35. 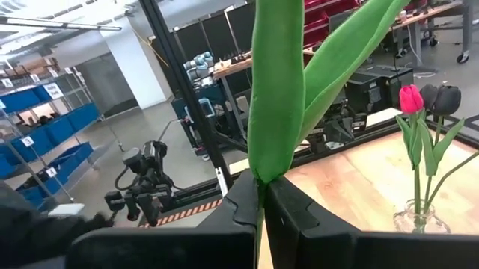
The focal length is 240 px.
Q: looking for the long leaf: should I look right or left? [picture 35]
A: right
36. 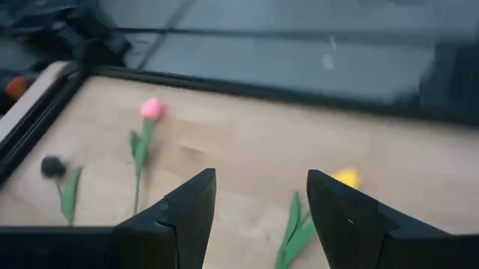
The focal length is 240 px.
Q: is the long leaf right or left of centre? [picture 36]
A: left
